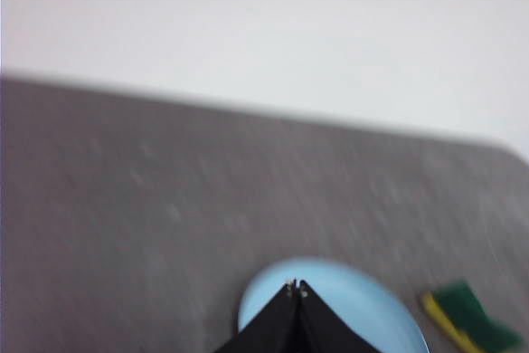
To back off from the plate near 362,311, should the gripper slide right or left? Left.
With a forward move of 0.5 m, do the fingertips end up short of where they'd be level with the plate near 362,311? Nope.
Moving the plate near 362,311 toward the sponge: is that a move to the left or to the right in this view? Right.
